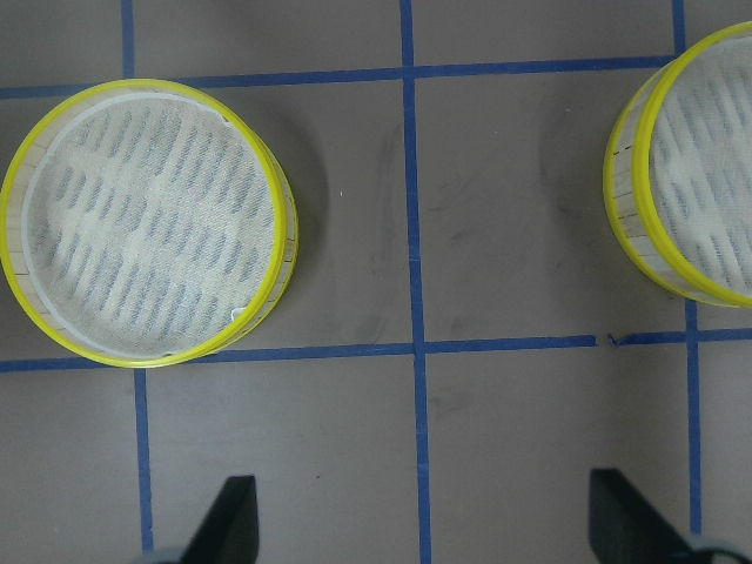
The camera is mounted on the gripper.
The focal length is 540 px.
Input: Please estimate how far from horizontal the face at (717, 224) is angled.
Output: 4 deg
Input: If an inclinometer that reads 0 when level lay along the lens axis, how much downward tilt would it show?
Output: 88 deg
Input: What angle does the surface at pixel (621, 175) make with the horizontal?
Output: 89 deg
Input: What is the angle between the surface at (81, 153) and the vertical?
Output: 73 deg
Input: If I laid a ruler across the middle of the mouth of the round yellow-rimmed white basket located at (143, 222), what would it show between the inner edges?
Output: 8.3 inches
